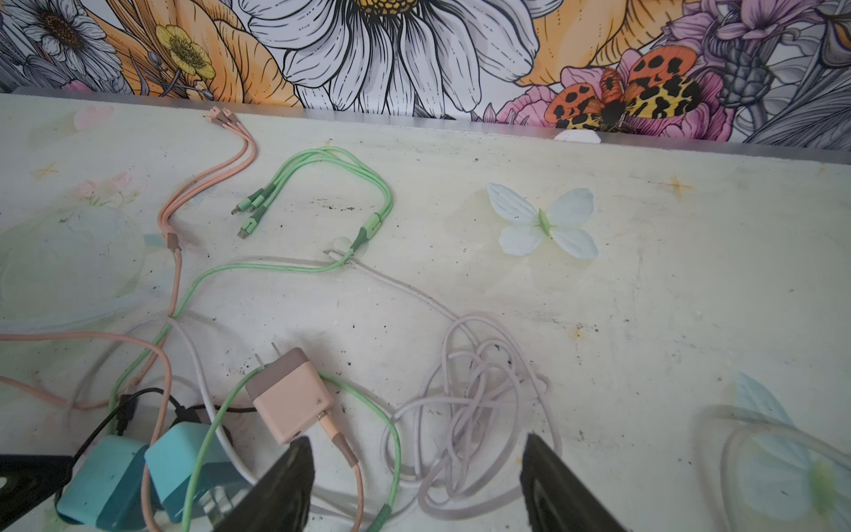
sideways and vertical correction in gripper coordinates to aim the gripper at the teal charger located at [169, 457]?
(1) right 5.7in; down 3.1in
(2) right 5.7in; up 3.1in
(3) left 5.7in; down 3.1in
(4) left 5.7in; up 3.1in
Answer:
(3)
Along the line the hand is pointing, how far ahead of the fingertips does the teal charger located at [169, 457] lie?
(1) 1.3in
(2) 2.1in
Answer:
(2)
